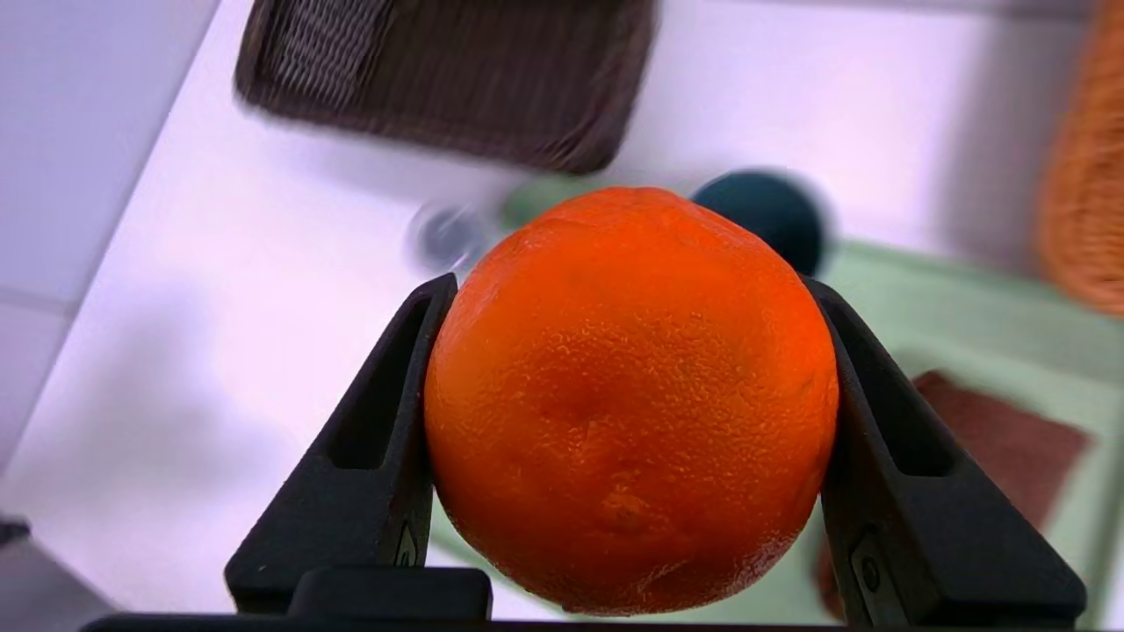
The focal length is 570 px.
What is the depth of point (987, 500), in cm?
7.3
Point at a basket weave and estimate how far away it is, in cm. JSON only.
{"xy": [1083, 200], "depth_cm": 24.1}
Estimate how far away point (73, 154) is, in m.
0.535
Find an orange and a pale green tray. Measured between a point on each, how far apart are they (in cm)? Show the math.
Orange: at (634, 387), depth ~ 7.5 cm
Pale green tray: at (966, 321), depth ~ 31.6 cm
Gap across the image ~ 21.5 cm
Depth gap = 31.6 - 7.5 = 24.1 cm
Total distance = sqrt(gap across the image**2 + depth gap**2) = sqrt(21.5**2 + 24.1**2) = 32.3 cm
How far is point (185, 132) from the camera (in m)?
0.580
